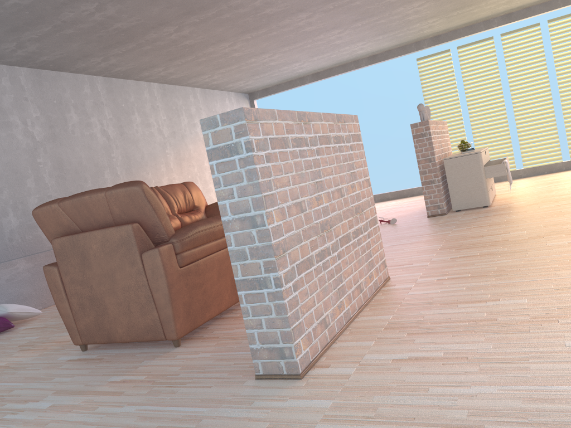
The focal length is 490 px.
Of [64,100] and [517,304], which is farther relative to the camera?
[64,100]

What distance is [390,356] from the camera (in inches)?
76.1

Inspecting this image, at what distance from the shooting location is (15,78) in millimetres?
5117

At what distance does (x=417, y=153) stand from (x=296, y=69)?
3.45 meters

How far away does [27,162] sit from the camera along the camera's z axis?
5097 mm

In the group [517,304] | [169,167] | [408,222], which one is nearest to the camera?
[517,304]

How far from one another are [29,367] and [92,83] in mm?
4128

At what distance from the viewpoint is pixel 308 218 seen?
7.18 ft

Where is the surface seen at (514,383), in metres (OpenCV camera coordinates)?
(0.71, 0.53, 1.53)

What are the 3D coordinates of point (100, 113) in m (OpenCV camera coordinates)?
(-2.28, -1.23, 6.07)

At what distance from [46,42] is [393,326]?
421 centimetres

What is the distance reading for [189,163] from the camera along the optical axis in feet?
24.7

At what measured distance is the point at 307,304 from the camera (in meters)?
2.05

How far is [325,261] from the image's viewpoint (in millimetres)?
2287

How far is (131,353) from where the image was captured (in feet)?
8.89

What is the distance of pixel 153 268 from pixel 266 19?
3.70 m

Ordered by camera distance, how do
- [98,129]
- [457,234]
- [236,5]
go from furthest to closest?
[98,129], [236,5], [457,234]

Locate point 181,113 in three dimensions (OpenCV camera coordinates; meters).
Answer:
(-1.58, -1.53, 7.52)

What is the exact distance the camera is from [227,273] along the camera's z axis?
305 centimetres

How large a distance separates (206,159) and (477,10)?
4.50 meters

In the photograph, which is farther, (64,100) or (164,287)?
(64,100)

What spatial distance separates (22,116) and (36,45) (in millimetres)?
814

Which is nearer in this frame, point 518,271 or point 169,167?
point 518,271
